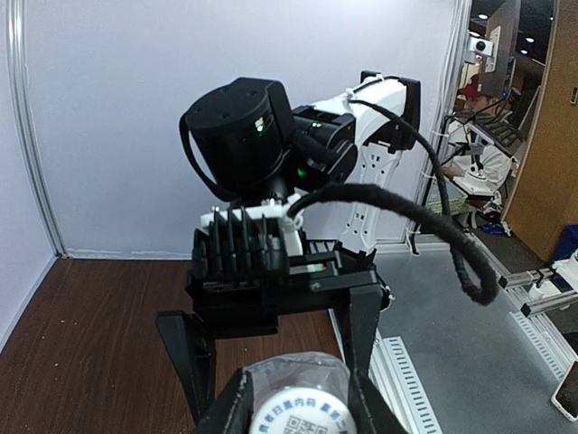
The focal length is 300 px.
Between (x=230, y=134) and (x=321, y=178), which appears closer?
(x=230, y=134)

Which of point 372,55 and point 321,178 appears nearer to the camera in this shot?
point 321,178

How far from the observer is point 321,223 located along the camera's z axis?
806 mm

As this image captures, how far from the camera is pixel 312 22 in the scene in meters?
0.522

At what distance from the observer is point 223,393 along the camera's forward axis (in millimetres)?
75

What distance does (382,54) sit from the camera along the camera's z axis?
0.570 m

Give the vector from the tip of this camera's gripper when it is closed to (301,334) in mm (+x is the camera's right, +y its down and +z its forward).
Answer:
(7, 154, 459)

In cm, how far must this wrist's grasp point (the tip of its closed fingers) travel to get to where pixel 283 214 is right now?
7.2

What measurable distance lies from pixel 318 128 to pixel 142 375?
18.78 inches

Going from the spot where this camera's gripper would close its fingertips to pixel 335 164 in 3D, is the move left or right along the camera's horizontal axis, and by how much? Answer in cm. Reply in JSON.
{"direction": "right", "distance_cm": 3.0}

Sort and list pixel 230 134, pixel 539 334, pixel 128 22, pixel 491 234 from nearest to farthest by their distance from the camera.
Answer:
pixel 230 134
pixel 128 22
pixel 539 334
pixel 491 234

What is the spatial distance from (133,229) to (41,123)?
36.6 cm

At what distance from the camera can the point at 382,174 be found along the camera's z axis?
0.495m

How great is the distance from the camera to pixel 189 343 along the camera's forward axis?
0.554 feet

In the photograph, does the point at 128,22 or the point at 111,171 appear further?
the point at 111,171

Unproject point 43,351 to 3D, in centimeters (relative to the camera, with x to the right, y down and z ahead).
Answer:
(-49.5, 24.5, 41.6)

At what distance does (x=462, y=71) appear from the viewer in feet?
1.925

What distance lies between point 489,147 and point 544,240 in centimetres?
163.1

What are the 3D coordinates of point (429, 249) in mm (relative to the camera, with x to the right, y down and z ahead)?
(383, 67, 822)

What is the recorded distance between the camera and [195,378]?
161 mm

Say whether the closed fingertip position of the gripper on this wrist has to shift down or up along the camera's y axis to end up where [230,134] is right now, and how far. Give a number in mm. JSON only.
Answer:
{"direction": "up", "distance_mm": 106}

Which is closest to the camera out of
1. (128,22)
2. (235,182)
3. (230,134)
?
(230,134)

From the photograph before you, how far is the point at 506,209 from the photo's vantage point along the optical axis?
252.6 cm

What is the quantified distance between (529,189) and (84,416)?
124.85 inches

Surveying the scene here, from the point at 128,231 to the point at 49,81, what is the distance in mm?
430

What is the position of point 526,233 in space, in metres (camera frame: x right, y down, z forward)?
(2.107, 0.071, 2.239)

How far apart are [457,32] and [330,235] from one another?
61.9 centimetres
